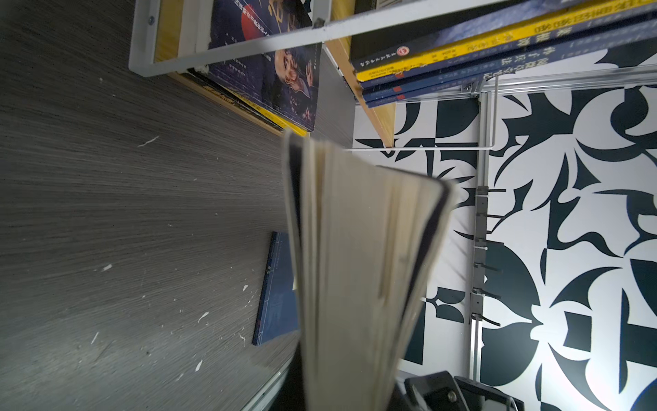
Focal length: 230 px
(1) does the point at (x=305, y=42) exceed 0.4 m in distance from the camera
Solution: Nope.
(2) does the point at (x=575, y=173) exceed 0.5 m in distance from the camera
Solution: Yep.
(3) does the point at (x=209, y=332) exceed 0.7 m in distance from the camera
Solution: Nope.
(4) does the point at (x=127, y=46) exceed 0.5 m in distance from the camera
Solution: Nope.
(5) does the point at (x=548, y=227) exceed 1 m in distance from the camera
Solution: Nope.
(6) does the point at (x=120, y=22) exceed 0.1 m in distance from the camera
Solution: Yep.
